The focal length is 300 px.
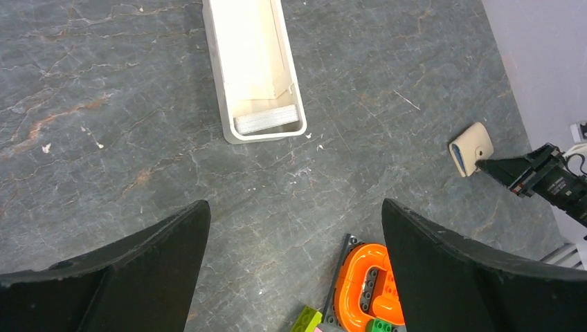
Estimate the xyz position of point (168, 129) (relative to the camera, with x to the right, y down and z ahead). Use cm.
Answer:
(-16.0, -4.6, 36.7)

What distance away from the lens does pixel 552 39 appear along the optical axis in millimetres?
677

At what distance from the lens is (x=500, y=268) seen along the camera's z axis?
0.214 ft

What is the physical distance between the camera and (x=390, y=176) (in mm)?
505

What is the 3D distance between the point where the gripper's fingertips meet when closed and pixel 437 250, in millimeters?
75

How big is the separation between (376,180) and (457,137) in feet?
0.752

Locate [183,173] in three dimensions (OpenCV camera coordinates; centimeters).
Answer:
(-14.1, 0.9, 36.4)

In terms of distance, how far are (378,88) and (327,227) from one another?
26.8 cm

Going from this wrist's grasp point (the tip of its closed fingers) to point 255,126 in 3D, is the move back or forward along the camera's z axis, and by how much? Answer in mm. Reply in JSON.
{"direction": "forward", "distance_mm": 207}

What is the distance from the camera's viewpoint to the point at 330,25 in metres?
0.514

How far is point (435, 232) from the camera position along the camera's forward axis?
0.323 ft

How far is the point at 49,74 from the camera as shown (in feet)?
1.065

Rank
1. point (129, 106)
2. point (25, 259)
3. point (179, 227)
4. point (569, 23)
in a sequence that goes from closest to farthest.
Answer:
point (179, 227), point (25, 259), point (129, 106), point (569, 23)

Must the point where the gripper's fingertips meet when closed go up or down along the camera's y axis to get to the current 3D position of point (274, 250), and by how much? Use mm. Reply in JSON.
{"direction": "down", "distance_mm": 91}

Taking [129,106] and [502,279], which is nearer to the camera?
[502,279]

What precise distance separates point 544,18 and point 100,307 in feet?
3.094

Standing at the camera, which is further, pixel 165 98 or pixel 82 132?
pixel 165 98

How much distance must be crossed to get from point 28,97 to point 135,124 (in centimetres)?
10.3

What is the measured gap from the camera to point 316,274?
0.414m

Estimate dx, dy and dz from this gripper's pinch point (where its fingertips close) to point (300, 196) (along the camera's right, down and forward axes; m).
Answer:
(0.005, 0.024, 0.277)

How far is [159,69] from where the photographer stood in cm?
37.6

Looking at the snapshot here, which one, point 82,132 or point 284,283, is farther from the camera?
point 284,283

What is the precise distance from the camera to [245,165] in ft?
1.313

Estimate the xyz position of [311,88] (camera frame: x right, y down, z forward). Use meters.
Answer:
(0.020, -0.124, 0.470)

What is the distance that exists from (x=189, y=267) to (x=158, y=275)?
0.025 metres

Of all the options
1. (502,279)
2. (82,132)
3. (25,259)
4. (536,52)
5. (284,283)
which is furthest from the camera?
(536,52)

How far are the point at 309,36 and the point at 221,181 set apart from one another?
281 millimetres
